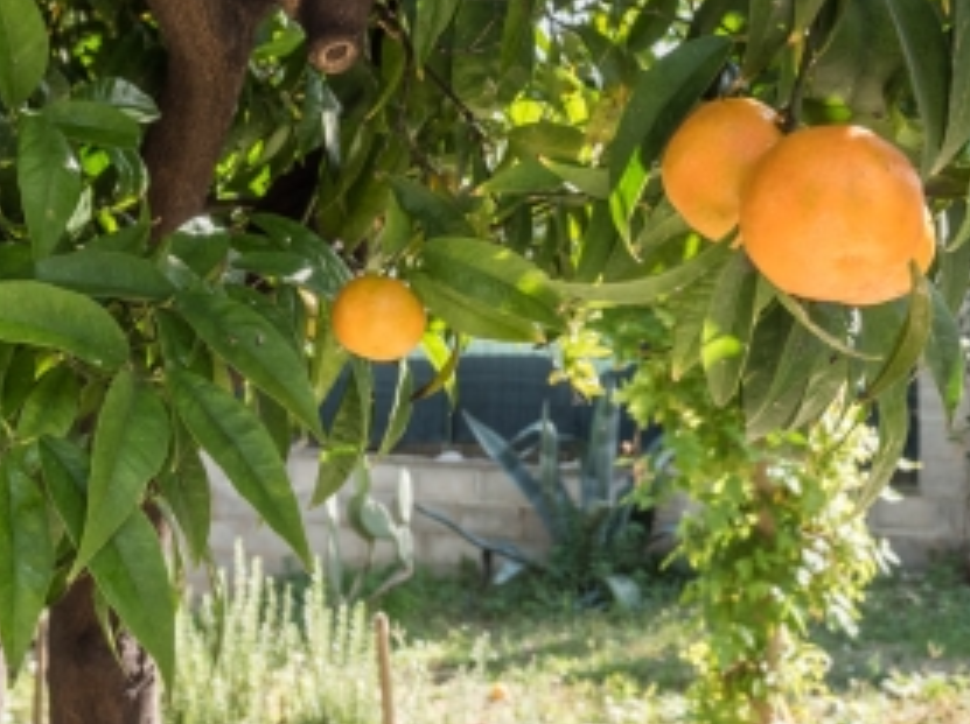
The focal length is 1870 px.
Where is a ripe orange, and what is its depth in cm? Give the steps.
Pixel: (838, 218)
Edge pixels: (754, 176), (929, 260)
Apparent span = sqrt((929 - 754)^2 + (260 - 176)^2) = 194 px
Actual span ≈ 7.2 cm
Depth = focal length * actual span / apparent span = 1870 * 7.2 / 194 = 69.4 cm
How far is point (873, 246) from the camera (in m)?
0.694
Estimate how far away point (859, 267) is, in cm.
69.4
